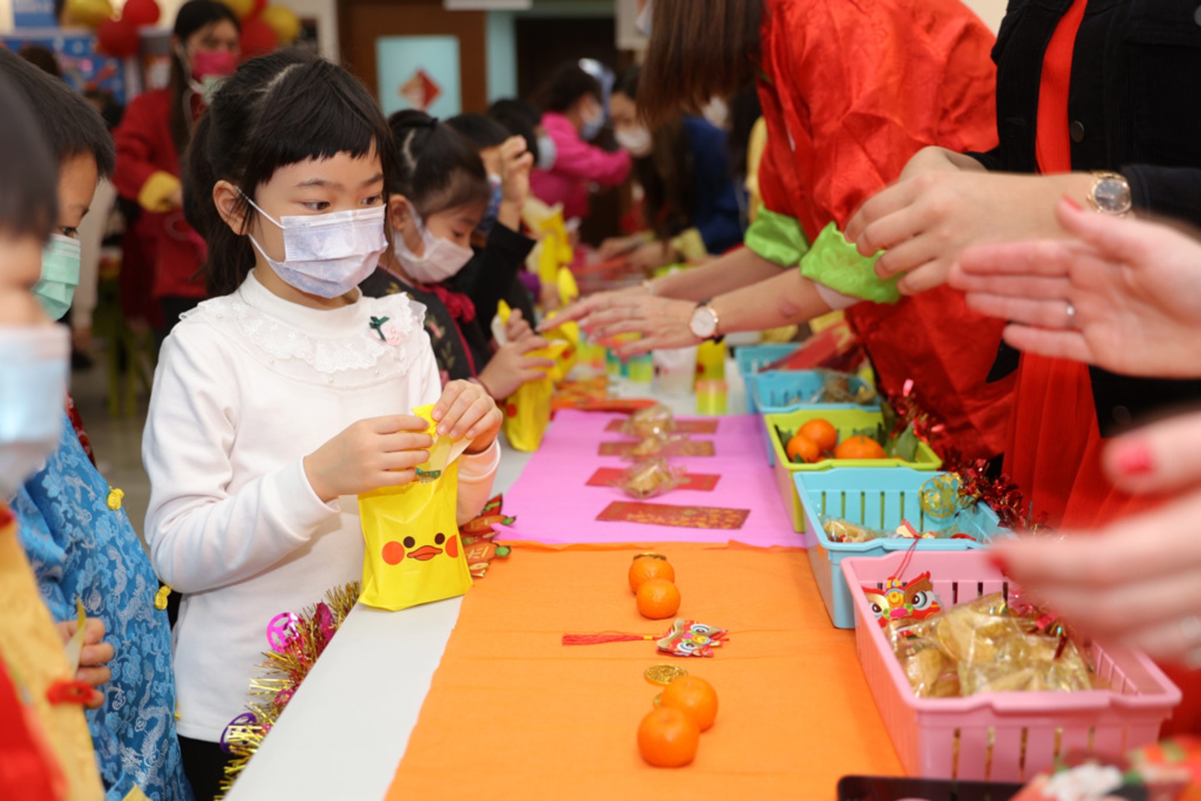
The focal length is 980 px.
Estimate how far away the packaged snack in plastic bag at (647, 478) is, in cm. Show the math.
Edge pixels: (621, 488), (680, 468)
Actual span ≈ 12.0 cm
Apparent span = √((680 - 621)² + (488 - 468)²) = 62 px
Depth = focal length × actual span / apparent span = 980 × 12.0 / 62 = 189.7 cm
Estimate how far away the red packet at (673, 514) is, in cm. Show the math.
Edge pixels: (602, 510), (745, 520)
Actual span ≈ 25.5 cm
Apparent span = √((745 - 602)² + (520 - 510)²) = 143 px
Depth = focal length × actual span / apparent span = 980 × 25.5 / 143 = 174.8 cm
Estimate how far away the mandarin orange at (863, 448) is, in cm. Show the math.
Edge pixels: (834, 451), (884, 452)
Actual span ≈ 9.3 cm
Apparent span = √((884 - 834)² + (452 - 451)²) = 50 px
Depth = focal length × actual span / apparent span = 980 × 9.3 / 50 = 182.3 cm
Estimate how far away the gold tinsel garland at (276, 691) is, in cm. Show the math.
Edge pixels: (360, 582), (222, 787)
Actual span ≈ 33.0 cm
Apparent span = √((360 - 222)² + (787 - 582)²) = 247 px
Depth = focal length × actual span / apparent span = 980 × 33.0 / 247 = 130.9 cm
